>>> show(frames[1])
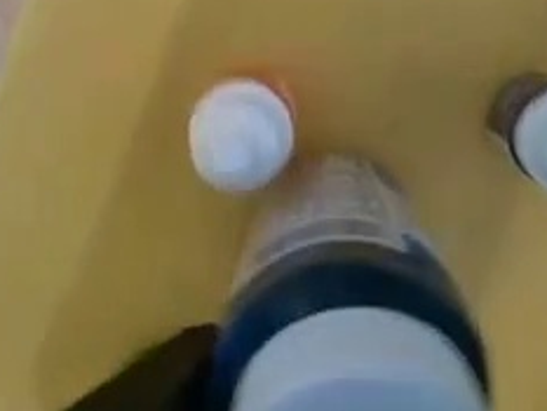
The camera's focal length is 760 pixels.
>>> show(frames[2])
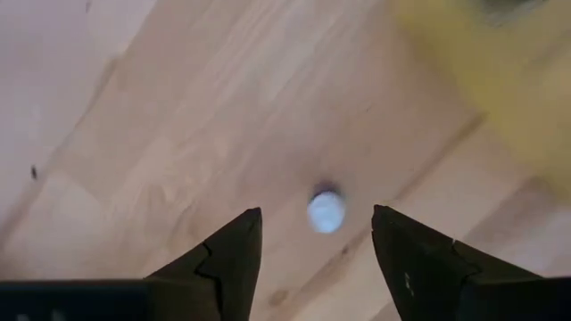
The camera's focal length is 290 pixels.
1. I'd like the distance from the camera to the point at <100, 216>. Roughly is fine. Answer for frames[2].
About 0.21 m
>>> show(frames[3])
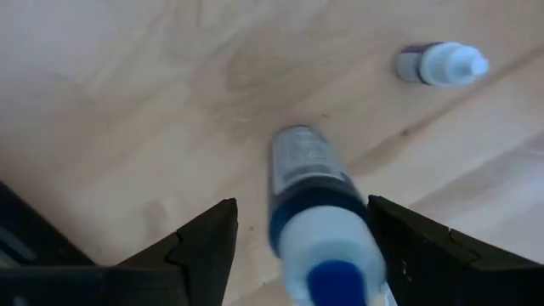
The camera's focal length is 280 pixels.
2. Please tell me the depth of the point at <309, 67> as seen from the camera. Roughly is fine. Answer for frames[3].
About 0.15 m
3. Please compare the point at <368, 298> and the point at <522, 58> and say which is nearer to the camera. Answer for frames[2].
The point at <522, 58>
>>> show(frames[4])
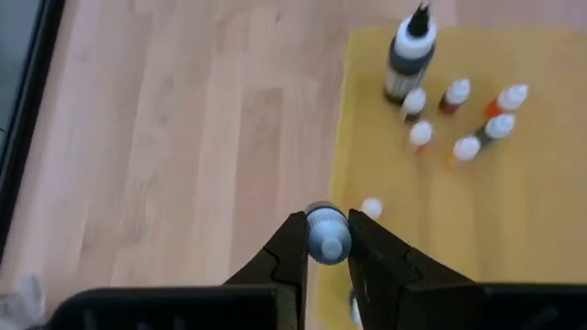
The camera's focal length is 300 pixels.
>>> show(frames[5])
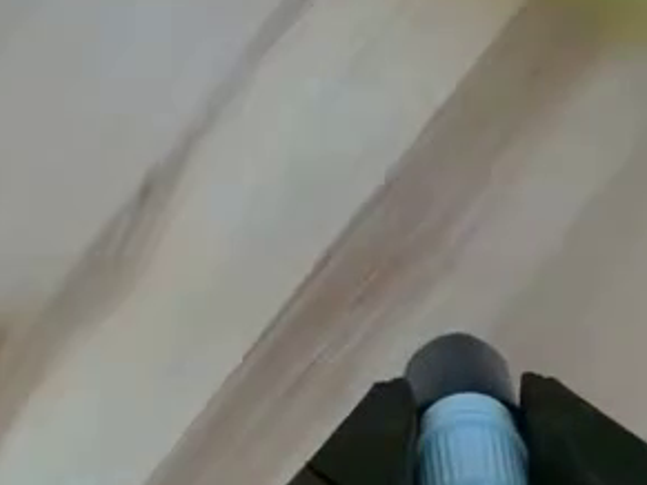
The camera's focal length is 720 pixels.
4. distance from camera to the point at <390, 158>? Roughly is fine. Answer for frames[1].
About 0.16 m
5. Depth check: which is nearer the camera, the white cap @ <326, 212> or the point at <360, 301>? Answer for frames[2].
The white cap @ <326, 212>
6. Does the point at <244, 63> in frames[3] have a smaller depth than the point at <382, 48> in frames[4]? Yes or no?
Yes
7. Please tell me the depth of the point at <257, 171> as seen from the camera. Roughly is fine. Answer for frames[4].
About 0.33 m
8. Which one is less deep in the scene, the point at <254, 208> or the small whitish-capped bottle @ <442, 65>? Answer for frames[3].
The small whitish-capped bottle @ <442, 65>
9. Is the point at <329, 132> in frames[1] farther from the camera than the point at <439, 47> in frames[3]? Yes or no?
Yes
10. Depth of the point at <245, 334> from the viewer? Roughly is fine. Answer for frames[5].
About 0.18 m
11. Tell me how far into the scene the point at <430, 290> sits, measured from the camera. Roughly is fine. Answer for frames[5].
About 0.18 m
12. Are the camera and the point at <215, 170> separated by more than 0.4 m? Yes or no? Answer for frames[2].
No
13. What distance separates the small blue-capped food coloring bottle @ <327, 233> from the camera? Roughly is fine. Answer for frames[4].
About 0.09 m
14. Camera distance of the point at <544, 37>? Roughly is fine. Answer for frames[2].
About 0.16 m
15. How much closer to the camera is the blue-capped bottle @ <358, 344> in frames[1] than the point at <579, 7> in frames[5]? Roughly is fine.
0.11 m
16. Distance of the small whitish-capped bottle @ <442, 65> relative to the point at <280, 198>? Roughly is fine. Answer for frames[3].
About 0.09 m
